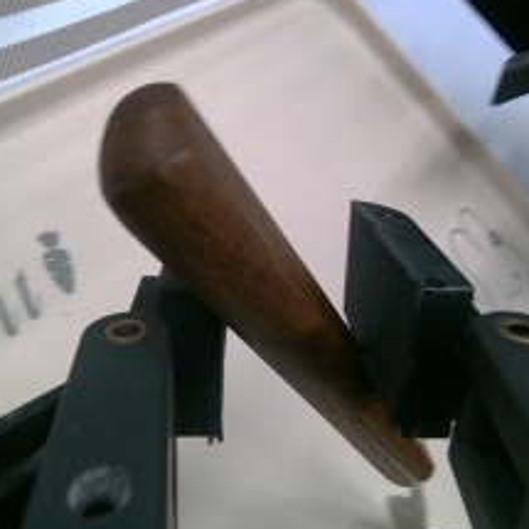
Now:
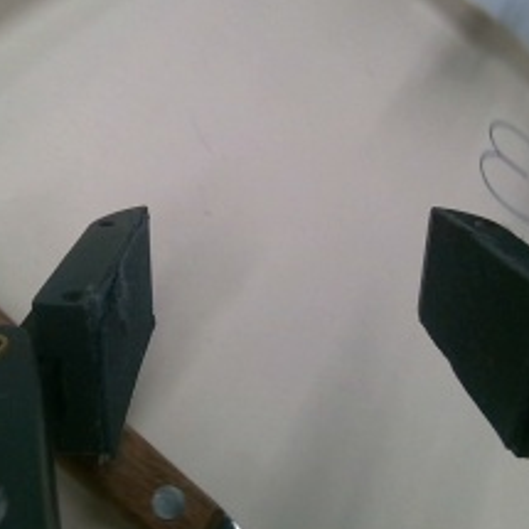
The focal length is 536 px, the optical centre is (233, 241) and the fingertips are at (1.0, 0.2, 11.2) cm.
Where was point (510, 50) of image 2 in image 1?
[482, 159]
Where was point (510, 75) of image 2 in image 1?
[479, 178]
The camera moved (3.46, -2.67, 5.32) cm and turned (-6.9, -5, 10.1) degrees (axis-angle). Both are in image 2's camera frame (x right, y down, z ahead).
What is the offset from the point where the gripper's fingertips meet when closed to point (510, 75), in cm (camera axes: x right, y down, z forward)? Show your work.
Same point in image 1: (479, 178)
Lens distortion: small
Corrected for the turn = (479, 178) rotated by (6.9, 5, -10.1) degrees = (524, 57)
Parallax in y = 57 - 75 = -18 px
Pixels from centre = 57 - 241 = -184 px
Depth = (focal length * move down - pixels from centre * move ahead) / parallax = (536 * (-2.67) - (-184) * 5.32) / (-18) = (-1431.12 - (-978.88)) / (-18) = -452.24 / (-18) = 25.1 cm
Right of the camera ≈ 13.1 cm
Down from the camera ≈ -7.9 cm
From the fingertips = (right, down, depth) - fingertips = (13.1, -7.9, 25.1) - (1.0, 0.2, 11.2) = (12.1, -8.1, 13.9) cm
Is that point where the fingertips would close? no
